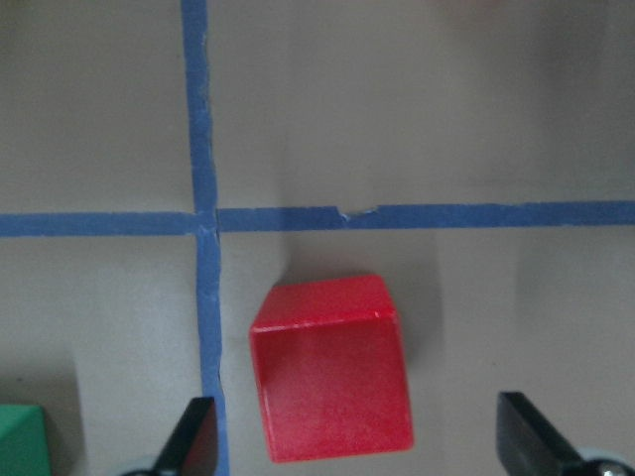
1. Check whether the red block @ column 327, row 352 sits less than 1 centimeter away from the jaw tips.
nope
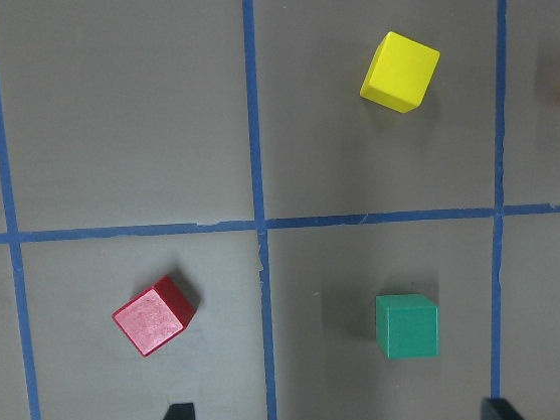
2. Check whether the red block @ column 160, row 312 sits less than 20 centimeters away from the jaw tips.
nope
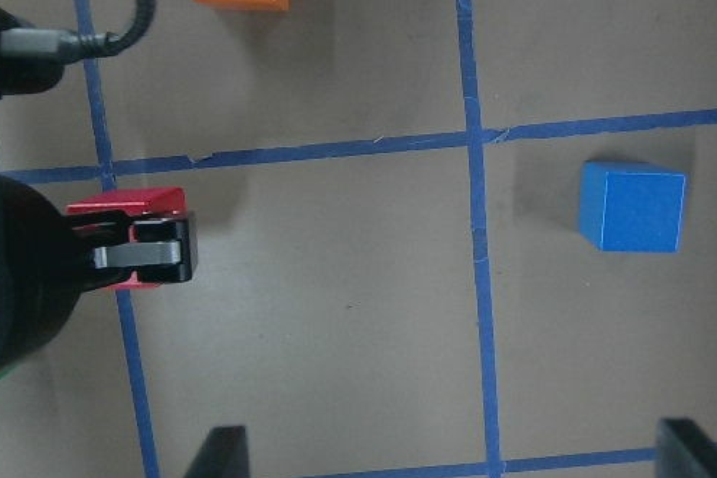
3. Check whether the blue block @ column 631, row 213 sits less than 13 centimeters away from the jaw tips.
nope
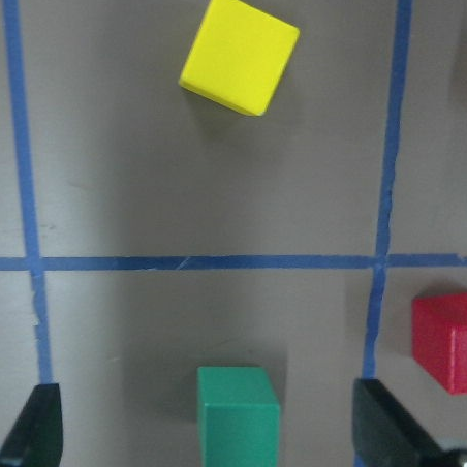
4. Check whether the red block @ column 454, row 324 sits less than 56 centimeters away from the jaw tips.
yep
